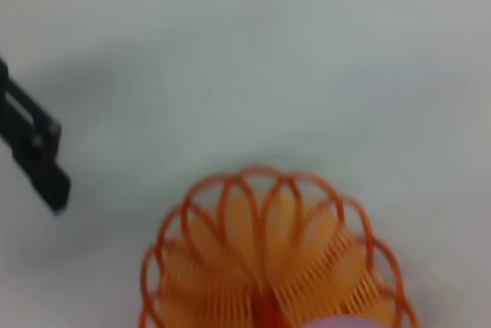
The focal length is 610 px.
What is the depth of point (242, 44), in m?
0.472
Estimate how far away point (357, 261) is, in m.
0.316
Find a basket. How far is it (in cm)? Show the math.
Location: (259, 257)
Endpoints: (141, 294), (388, 248)
Apparent size = sqrt((388 - 141)^2 + (294 - 248)^2) = 251 px
Physical size ≈ 13.7 cm
Depth = focal length * physical size / apparent size = 610 * 13.7 / 251 = 33.3 cm
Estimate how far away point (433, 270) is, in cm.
33.4
